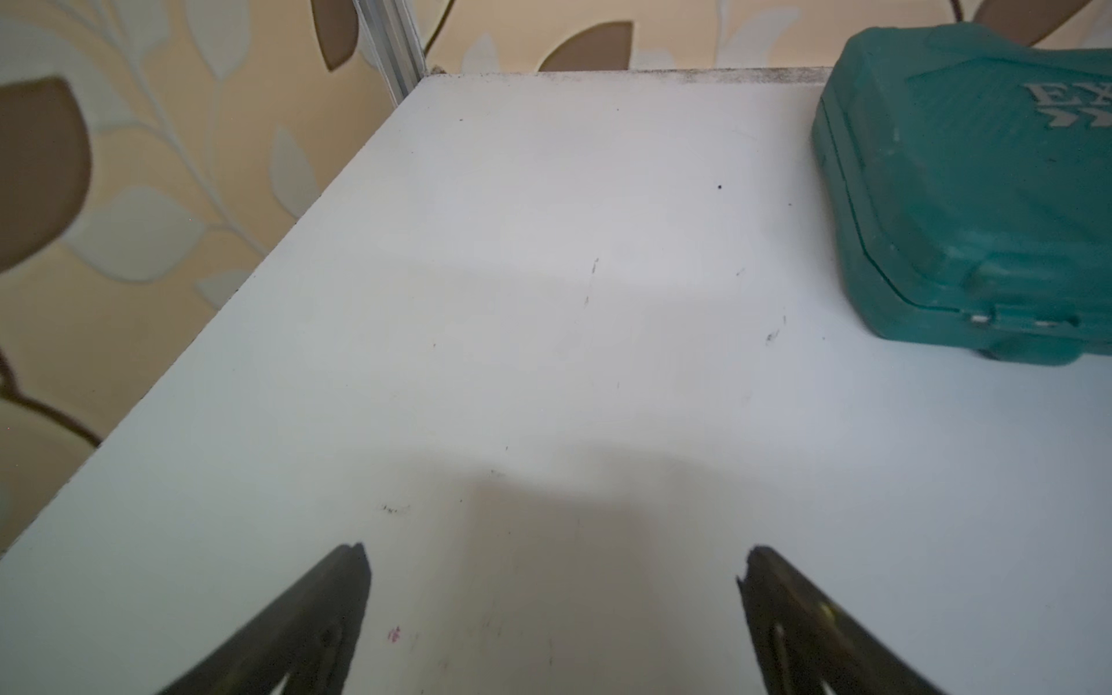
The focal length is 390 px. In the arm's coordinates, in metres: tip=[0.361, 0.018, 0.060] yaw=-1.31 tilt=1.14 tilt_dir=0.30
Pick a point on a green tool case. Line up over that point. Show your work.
Green tool case: at (962, 198)
Spot straight below the gripper: (566, 598)
Offset right in the image ≈ 0.156 m
Offset up in the image ≈ 0.113 m
Image right, in the arm's axes = (cos(yaw), sin(yaw)) = (cos(-1.31), sin(-1.31)) = (0.258, -0.966)
Image up, in the arm's axes = (-sin(yaw), cos(yaw)) = (0.966, 0.258)
Move = offset right × image right + offset up × image up = 0.156 × (0.258, -0.966) + 0.113 × (0.966, 0.258) = (0.149, -0.122) m
New position = tip + move = (0.361, 0.018) + (0.149, -0.122) = (0.510, -0.104) m
Length of the move = √(0.149² + (-0.122)²) = 0.193 m
Lined up before moving (within 0.02 m)? 0.193 ≥ 0.02, so no
